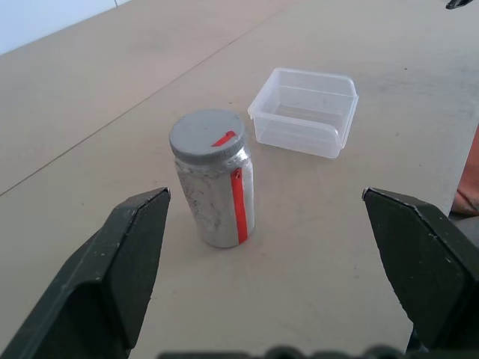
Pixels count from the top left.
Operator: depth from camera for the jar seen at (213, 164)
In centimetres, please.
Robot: The jar seen at (213, 164) sits about 18 centimetres away.
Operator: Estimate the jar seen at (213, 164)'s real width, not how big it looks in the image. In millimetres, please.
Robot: About 49 millimetres across.
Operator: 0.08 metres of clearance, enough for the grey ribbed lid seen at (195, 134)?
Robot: Yes.
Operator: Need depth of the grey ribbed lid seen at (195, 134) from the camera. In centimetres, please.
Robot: Its depth is about 18 centimetres.
